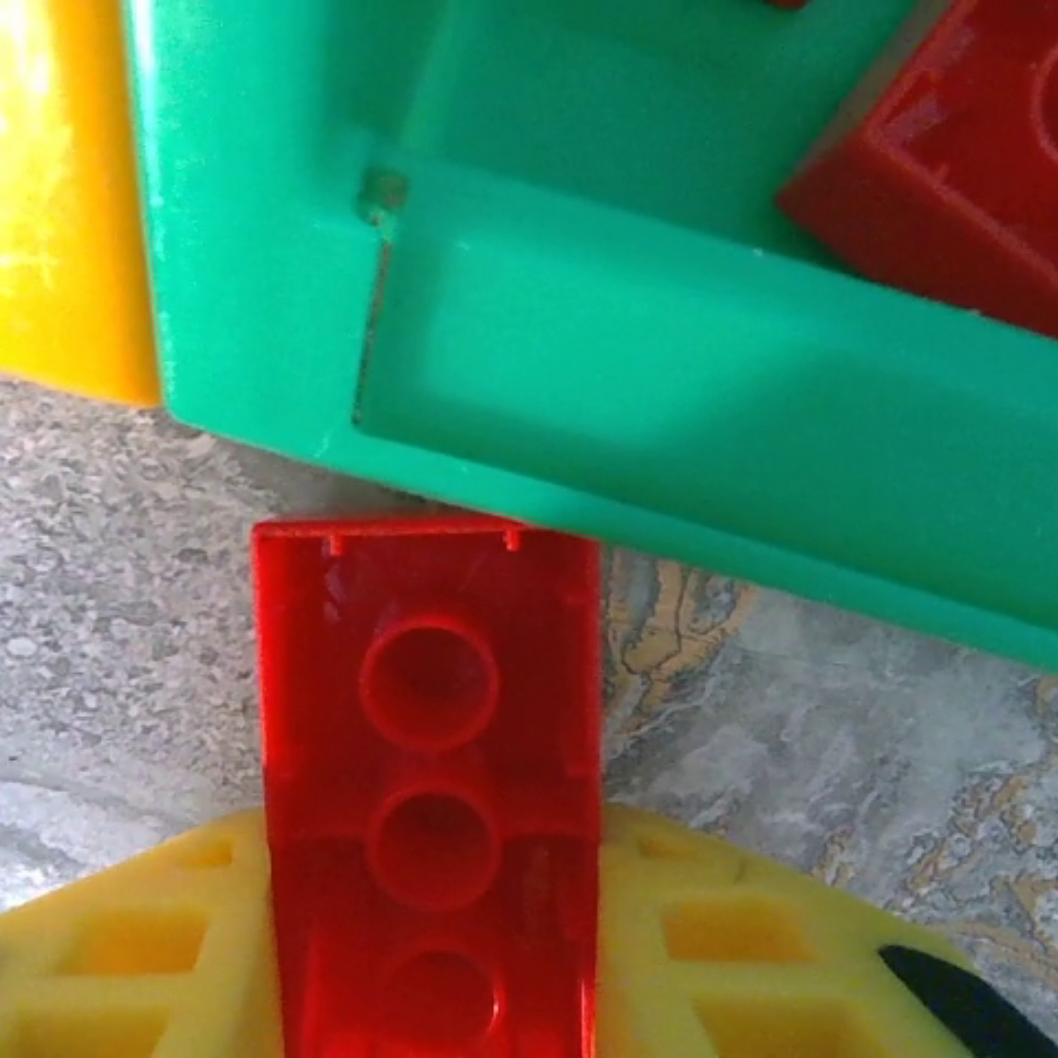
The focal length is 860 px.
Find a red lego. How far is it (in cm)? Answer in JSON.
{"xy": [430, 644], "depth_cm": 7.9}
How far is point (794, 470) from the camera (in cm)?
6.2
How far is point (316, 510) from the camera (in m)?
0.102
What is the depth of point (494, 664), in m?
0.076
